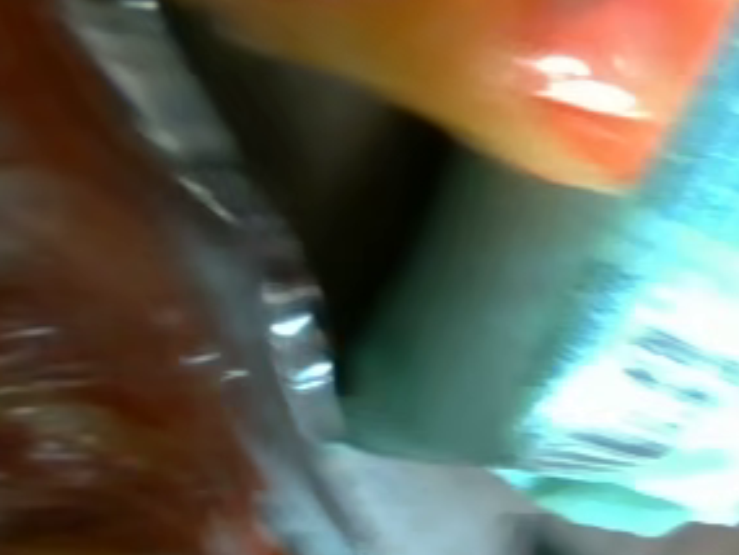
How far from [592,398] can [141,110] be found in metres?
0.050

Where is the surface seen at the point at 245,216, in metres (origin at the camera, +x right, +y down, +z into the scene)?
(-0.013, -0.006, 0.084)

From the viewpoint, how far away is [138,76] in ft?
0.246

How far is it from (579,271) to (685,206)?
0.010 metres

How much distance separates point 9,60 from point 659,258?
58 millimetres

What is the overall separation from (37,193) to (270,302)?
0.026 m

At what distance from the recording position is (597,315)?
7.8 cm

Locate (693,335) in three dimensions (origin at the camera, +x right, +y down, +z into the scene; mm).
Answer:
(30, 5, 82)

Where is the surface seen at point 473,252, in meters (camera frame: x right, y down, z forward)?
(0.010, -0.002, 0.081)

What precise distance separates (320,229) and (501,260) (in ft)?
0.064

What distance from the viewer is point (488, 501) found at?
0.118 meters

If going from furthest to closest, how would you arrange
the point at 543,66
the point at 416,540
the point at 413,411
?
the point at 416,540, the point at 413,411, the point at 543,66

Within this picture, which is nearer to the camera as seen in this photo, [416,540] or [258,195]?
[258,195]

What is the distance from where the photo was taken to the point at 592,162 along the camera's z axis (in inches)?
2.84

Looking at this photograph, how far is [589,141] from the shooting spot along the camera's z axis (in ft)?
0.233

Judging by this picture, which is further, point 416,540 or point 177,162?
point 416,540

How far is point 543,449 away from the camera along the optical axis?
0.276 ft

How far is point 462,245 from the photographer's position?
82 millimetres

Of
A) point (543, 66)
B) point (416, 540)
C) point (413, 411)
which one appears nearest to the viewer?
point (543, 66)

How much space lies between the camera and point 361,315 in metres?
0.092

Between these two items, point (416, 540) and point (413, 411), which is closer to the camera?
point (413, 411)

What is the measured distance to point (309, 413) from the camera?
9.1 cm

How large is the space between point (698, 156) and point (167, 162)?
0.047 meters
